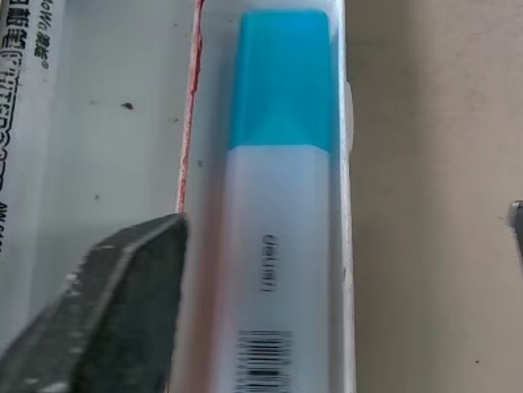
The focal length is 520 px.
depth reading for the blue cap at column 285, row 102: 118 mm
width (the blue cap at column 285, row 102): 22 mm
